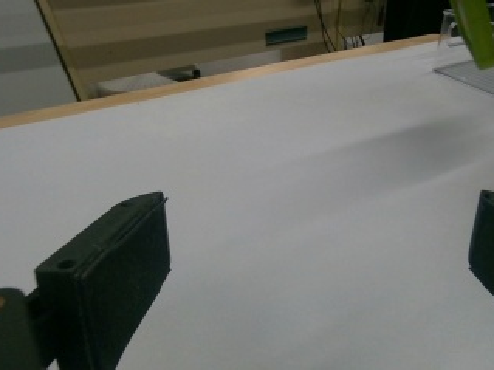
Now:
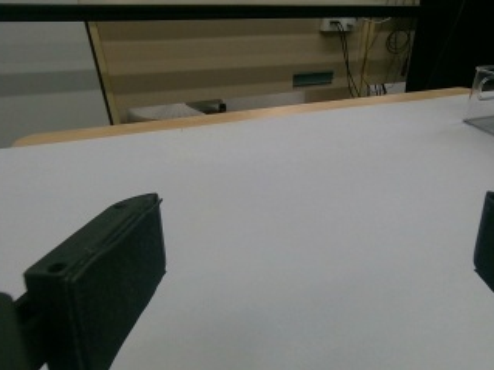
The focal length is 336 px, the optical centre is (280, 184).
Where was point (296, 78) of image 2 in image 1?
[269, 36]
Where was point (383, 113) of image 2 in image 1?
[352, 68]
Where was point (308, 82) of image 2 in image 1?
[282, 40]
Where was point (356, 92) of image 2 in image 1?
[332, 46]
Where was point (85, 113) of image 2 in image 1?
[45, 92]
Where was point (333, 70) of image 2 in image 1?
[307, 24]
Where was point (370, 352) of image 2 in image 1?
[333, 317]
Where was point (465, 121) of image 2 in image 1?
[435, 70]
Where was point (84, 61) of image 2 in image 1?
[36, 34]
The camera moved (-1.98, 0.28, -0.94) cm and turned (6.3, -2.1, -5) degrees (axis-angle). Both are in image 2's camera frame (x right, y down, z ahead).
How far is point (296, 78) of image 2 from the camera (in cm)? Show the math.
Match in image 1: (269, 36)
Lens distortion: small
With the camera's turn undone = (269, 36) rotated by (-6.3, 2.1, 5) degrees = (292, 78)
Parallax in x = 292 − 296 = -4 px, too small to triangulate
Estimated depth ≈ 158.0 cm
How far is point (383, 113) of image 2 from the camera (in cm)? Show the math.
Match in image 1: (352, 68)
Lens distortion: small
With the camera's turn undone = (352, 68) rotated by (-6.3, 2.1, 5) degrees = (371, 114)
Parallax in x = 371 − 383 = -12 px
Pixels from centre = 371 − 280 = 91 px
Depth = (focal length × move right − pixels from centre × move ahead) ÷ parallax = (336 × (-1.98) − 91 × (-0.94)) ÷ (-12) = (-665.28 − (-85.54)) ÷ (-12) = -579.74 ÷ (-12) = 48.3 cm
